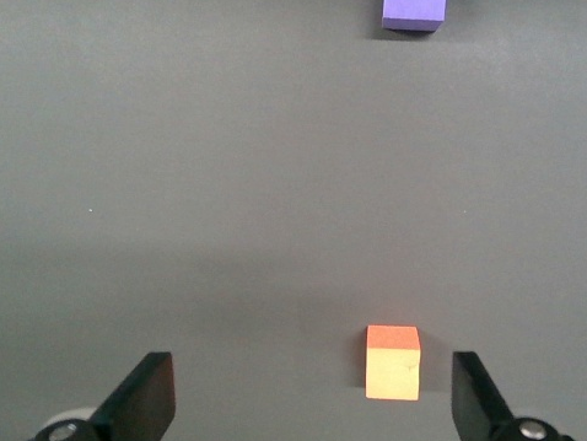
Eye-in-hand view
> what depth is the spot at (117, 320) at
Use cm. A rough figure will do. Digits only.
65
> what depth is the spot at (456, 337) at
Use cm. A rough figure will do. Digits only.
58
> what depth is the spot at (353, 320) at
Use cm. A rough figure will do. Digits only.
60
